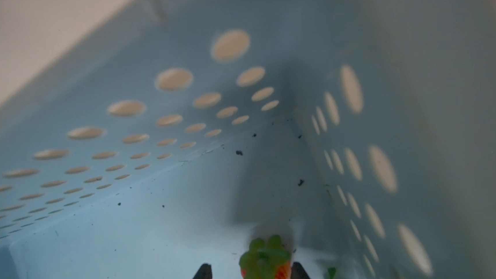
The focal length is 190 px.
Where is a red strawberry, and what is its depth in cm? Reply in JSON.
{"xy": [264, 262], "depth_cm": 11.0}
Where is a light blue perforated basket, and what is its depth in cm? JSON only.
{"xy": [93, 232], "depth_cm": 14.6}
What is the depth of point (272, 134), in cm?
11.0
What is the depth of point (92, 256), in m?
0.147
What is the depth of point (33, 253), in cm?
16.3
